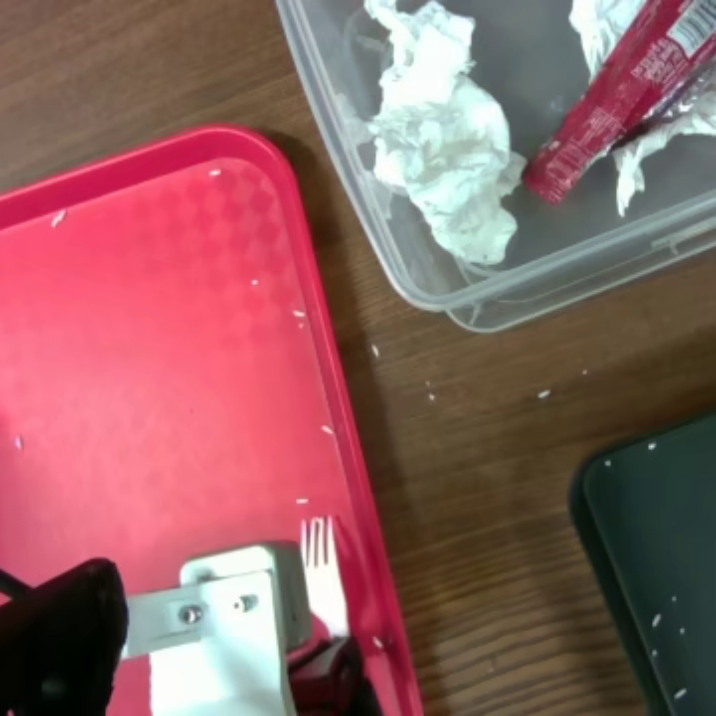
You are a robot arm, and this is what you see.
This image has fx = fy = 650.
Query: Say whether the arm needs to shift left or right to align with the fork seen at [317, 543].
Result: Left.
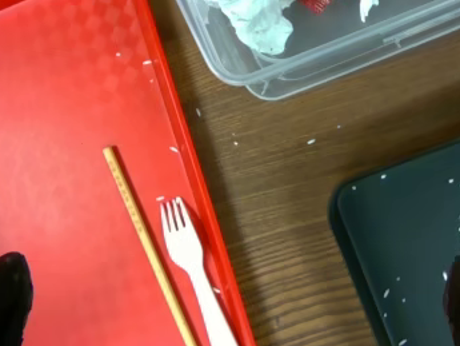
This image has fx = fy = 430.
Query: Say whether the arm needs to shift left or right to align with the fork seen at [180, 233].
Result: Left.
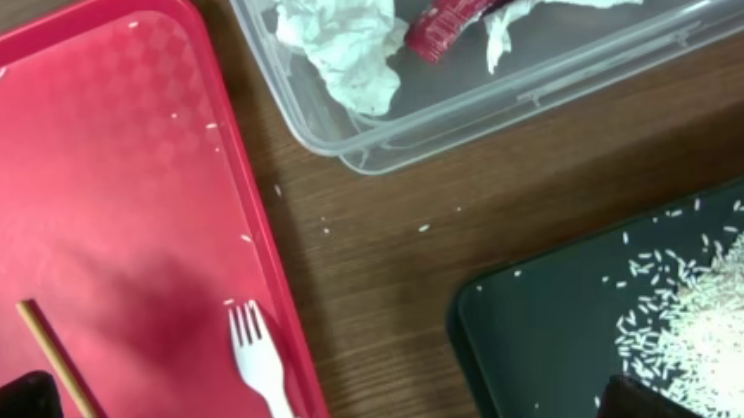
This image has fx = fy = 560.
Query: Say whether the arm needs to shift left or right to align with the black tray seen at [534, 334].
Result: Right.
